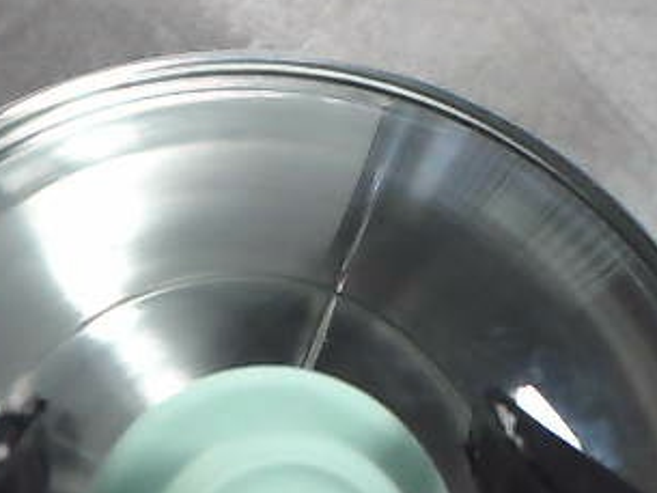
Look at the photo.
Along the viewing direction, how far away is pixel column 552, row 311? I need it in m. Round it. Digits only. 0.17
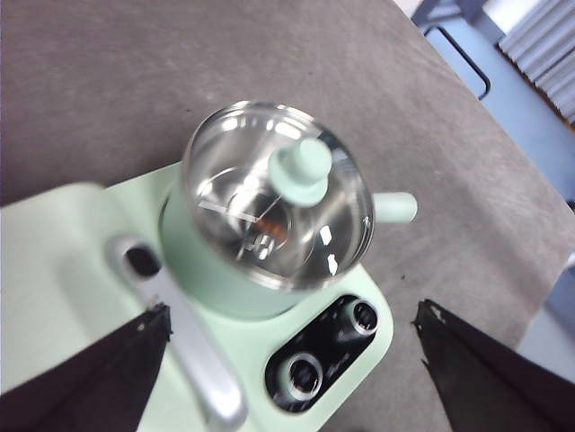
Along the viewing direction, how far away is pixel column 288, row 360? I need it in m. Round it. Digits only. 0.32
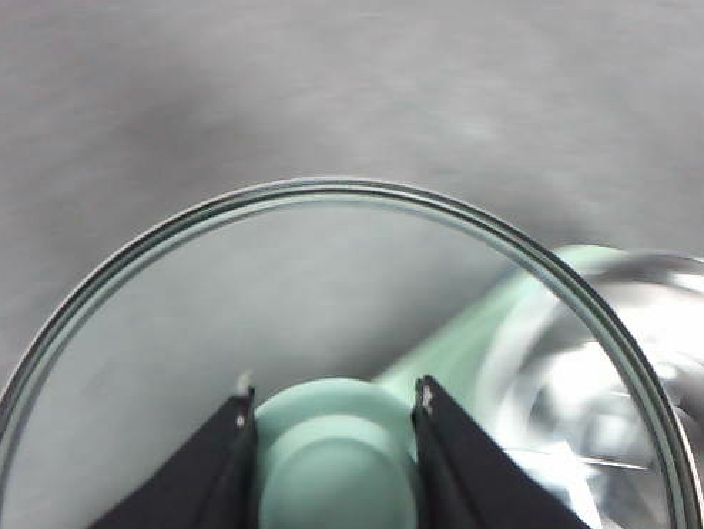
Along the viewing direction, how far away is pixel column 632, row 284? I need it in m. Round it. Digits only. 0.30
